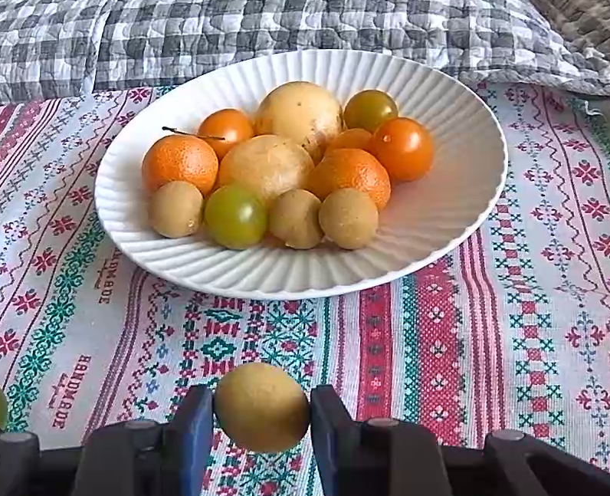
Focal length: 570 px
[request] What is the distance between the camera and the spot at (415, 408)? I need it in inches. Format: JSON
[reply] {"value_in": 8.7}
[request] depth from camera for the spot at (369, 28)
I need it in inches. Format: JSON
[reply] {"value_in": 15.0}
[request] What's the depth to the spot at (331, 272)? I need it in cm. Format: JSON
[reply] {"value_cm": 23.2}
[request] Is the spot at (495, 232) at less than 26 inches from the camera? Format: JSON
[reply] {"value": true}
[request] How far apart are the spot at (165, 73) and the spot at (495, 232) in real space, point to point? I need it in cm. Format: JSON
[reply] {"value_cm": 27.2}
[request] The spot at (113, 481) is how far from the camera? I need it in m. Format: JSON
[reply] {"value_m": 0.073}
